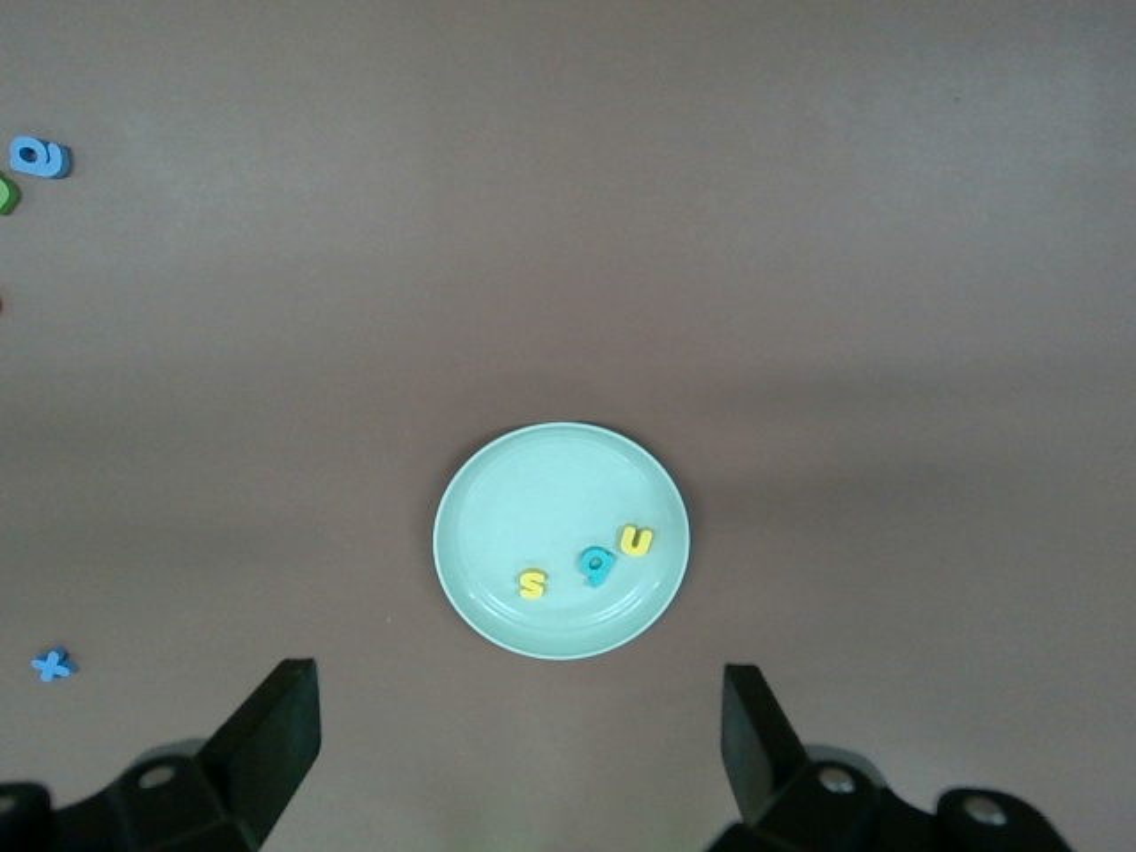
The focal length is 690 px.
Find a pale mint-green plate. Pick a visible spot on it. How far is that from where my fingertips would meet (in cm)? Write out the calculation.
Where the fingertips would meet: pixel (527, 678), depth ≈ 16.4 cm
Pale mint-green plate: pixel (515, 622), depth ≈ 56.1 cm
Ahead = object depth - fingertip depth = 56.1 - 16.4 = 39.7 cm
Right of the fingertips ≈ -3.5 cm
Down from the fingertips ≈ 9.8 cm
Total distance = √(ahead² + right² + down²) = √(39.7² + (-3.5)² + 9.8²) = 41.0 cm
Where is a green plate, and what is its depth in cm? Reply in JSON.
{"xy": [515, 499], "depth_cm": 54.2}
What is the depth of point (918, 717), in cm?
60.9
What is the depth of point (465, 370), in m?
0.517
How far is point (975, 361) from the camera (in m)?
0.530
